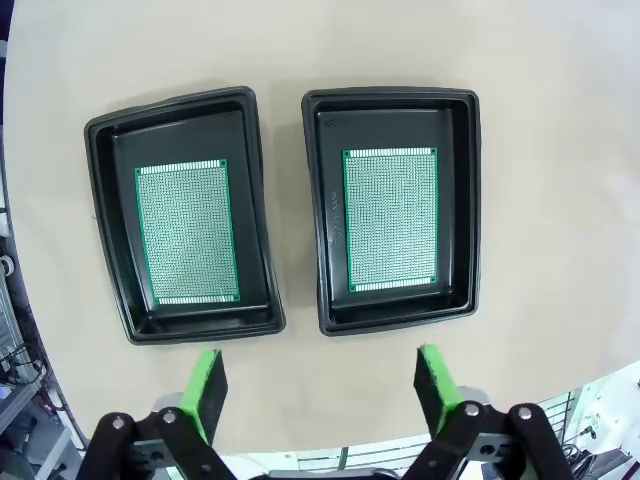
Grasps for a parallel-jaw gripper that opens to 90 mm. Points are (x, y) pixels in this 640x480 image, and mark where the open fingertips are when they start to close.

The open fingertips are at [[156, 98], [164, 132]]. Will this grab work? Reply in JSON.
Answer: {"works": true}

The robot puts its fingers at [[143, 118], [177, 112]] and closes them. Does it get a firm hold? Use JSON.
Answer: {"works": false, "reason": "too_narrow"}

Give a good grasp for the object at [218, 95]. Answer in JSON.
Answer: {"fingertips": [[243, 198], [278, 199]]}

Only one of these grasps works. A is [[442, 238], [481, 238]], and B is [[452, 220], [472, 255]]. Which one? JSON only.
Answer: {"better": "A", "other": "too_narrow"}

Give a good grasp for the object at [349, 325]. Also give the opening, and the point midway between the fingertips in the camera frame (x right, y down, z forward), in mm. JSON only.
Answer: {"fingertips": [[435, 223], [486, 215]], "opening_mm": 50, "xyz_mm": [122, -22, 294]}

